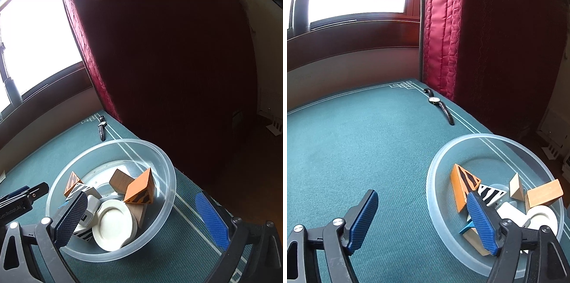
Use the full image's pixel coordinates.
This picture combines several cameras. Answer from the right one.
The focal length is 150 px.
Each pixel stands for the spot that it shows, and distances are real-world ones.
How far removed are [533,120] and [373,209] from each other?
57.08 inches

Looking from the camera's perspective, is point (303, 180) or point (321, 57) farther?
point (321, 57)

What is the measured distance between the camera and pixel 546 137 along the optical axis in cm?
150.6

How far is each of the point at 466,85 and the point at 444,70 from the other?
7.9 cm

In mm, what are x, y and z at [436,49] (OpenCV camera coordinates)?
(27, -280, 392)

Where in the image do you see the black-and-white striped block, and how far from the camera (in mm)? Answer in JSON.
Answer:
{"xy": [492, 194], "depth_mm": 162}

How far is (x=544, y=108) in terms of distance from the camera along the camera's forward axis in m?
1.297

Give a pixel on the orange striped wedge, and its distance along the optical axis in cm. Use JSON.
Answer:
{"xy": [463, 185], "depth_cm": 17.1}

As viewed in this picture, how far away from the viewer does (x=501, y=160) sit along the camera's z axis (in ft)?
0.833

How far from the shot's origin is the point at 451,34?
32.0 centimetres

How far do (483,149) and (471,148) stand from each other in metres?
0.032

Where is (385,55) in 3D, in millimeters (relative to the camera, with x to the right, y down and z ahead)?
(-150, -317, 459)

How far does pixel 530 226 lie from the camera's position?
0.437 ft

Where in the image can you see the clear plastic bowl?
[433,167]

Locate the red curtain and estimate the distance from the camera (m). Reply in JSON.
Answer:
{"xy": [481, 49], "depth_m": 0.347}

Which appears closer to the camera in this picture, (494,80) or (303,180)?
(303,180)

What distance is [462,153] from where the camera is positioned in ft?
0.774

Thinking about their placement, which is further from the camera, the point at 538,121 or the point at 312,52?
the point at 538,121

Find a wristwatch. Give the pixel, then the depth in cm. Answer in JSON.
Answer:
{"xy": [441, 104], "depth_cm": 34.9}

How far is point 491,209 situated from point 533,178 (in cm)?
21.2

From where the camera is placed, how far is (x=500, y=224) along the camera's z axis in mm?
68

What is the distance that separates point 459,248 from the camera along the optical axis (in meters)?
0.108
